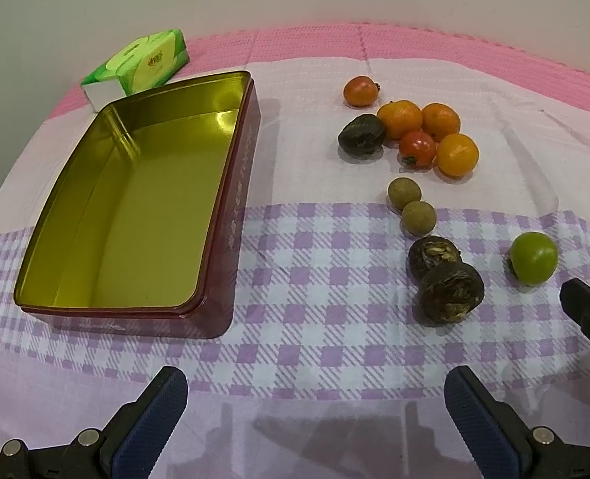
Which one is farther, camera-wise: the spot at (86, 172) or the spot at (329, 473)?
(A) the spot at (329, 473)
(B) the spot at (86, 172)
B
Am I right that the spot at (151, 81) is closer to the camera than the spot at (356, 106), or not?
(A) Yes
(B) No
B
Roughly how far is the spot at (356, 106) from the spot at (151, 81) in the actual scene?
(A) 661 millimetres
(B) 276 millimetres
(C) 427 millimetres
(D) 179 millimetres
B
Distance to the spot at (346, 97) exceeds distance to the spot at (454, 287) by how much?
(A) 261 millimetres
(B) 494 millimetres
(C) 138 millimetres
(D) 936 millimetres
C
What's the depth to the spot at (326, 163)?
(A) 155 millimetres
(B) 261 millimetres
B
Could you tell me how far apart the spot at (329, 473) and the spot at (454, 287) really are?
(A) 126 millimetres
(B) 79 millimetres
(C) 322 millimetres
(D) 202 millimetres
A
